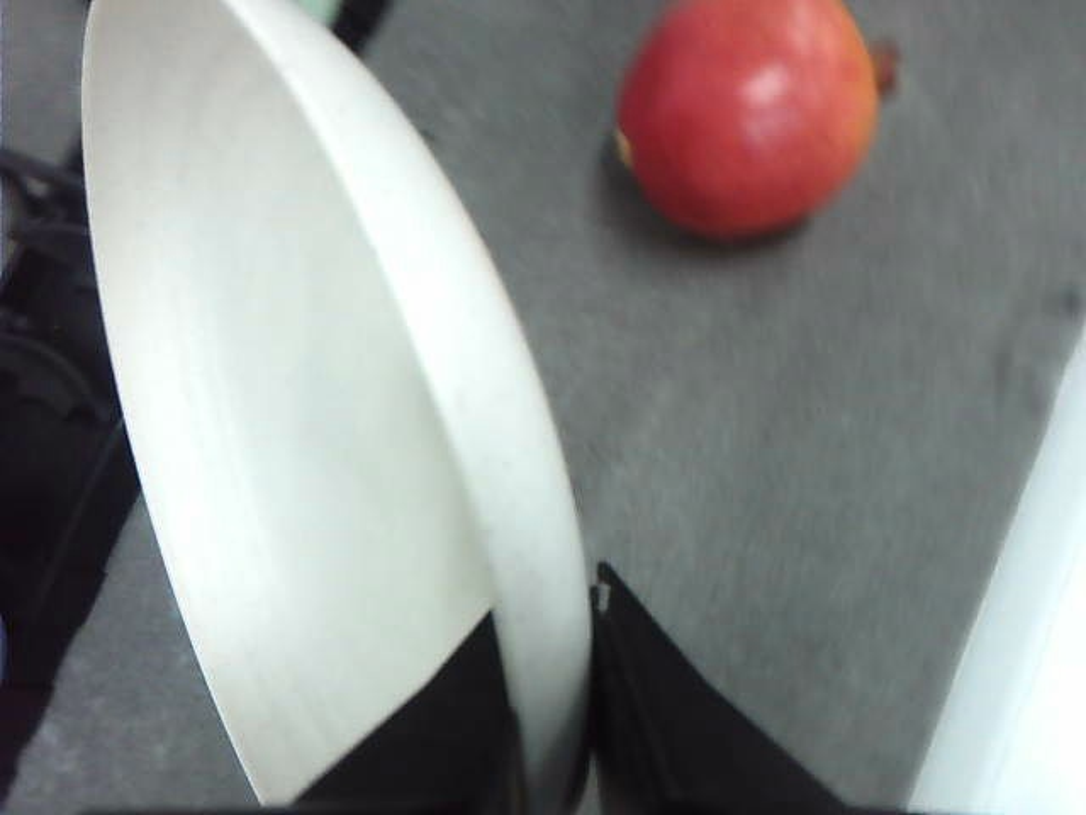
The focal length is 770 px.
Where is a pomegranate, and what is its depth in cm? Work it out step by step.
Location: (749, 102)
Endpoints: (618, 118), (876, 118)
Span in the image = 876 − 618 = 258 px
Actual span ≈ 8.3 cm
Distance from the camera = focal length × actual span / span in the image = 770 × 8.3 / 258 = 24.8 cm
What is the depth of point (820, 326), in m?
0.267
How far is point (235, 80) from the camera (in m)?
0.154
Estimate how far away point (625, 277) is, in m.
0.292
